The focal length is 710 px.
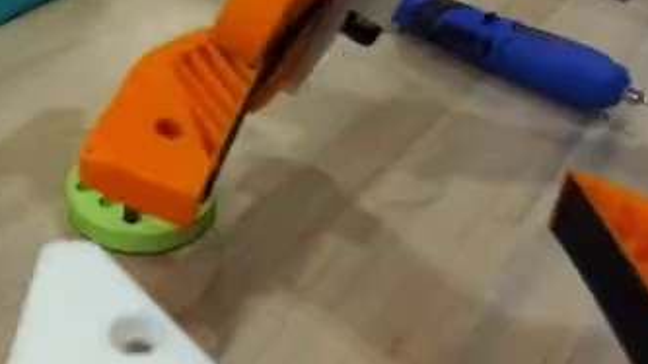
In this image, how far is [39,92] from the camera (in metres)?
0.493

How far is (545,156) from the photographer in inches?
20.76

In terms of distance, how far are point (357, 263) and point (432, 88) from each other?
22.1cm

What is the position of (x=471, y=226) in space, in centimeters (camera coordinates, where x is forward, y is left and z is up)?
(45.3, -9.0, -2.7)

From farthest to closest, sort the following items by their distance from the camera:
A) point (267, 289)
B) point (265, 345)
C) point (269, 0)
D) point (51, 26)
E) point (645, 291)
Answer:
point (51, 26), point (267, 289), point (265, 345), point (269, 0), point (645, 291)

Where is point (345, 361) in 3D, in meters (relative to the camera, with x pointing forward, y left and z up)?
(0.356, -0.010, -0.088)

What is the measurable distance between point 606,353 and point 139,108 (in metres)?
0.290

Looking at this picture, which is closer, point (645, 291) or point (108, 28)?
point (645, 291)

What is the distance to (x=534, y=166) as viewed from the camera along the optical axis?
1.694 feet

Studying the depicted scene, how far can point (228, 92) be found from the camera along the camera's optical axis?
23.1 centimetres

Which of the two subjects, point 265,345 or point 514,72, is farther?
point 514,72

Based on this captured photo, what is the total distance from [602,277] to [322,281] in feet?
0.816

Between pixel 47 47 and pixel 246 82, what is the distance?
14.71 inches

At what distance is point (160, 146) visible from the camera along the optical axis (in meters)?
0.213

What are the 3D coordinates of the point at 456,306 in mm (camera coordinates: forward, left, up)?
(398, -70, -67)

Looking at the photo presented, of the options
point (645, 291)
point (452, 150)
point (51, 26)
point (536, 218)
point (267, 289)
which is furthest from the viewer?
point (51, 26)

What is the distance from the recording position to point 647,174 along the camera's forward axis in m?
0.530

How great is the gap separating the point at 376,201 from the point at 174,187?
0.262m

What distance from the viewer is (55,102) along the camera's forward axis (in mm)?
488

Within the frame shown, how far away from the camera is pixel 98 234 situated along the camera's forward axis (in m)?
0.376

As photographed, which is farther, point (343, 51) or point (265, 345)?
point (343, 51)

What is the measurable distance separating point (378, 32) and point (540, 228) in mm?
188

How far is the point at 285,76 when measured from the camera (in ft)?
0.953
